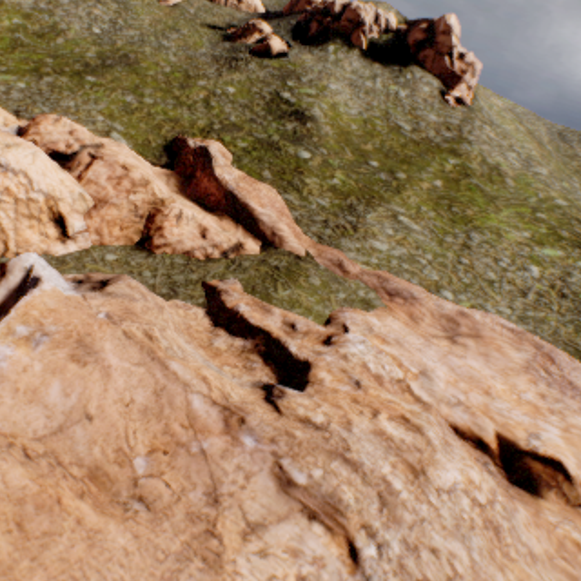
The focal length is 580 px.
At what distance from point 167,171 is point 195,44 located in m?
32.1

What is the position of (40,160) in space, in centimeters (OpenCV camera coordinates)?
(-1615, -844, 3505)

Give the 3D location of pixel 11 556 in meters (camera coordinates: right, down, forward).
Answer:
(-6.67, 6.22, 13.96)

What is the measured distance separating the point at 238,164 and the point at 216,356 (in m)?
26.1

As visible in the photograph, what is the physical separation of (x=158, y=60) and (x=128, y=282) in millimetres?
45612

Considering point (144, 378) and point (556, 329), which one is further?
point (556, 329)

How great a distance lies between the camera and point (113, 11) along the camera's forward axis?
6948cm

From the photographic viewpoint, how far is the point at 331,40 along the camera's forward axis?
7014cm

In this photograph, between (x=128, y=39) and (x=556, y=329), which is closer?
(x=556, y=329)

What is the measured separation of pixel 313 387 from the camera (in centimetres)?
2357

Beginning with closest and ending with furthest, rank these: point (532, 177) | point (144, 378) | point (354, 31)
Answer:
point (144, 378)
point (532, 177)
point (354, 31)

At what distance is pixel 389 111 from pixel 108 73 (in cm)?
3059

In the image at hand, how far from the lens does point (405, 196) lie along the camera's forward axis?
161 feet

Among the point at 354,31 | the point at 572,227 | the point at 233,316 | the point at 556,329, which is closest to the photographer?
the point at 233,316

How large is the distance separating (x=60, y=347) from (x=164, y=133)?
1368 inches

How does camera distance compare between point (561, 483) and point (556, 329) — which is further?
point (556, 329)

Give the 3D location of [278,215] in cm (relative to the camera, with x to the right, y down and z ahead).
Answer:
(-99, -547, 4042)

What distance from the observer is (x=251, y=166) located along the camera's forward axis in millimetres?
48400

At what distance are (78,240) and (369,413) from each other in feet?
72.1

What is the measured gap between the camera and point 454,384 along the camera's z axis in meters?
29.5

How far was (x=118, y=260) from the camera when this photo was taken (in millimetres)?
34973

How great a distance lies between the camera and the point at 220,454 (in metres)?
19.0

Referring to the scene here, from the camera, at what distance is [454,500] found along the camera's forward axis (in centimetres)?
1999
